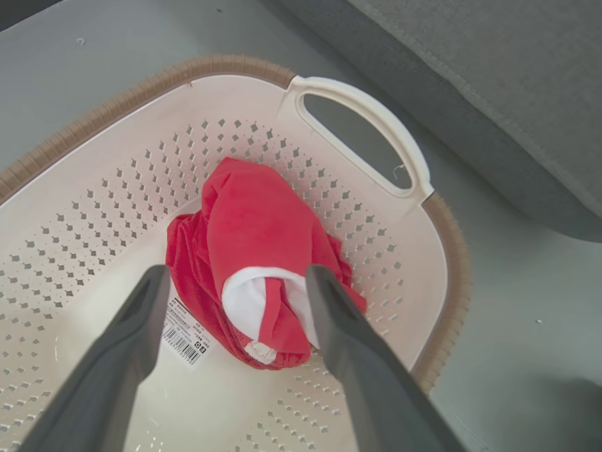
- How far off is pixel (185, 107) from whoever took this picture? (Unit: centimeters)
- 21.7 cm
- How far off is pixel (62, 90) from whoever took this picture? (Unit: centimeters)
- 32.7 cm
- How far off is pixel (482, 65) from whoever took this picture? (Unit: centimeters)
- 28.4 cm
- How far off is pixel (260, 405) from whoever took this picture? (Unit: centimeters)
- 26.9 cm
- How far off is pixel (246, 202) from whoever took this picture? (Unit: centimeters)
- 21.4 cm
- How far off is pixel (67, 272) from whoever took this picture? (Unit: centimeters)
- 23.5 cm
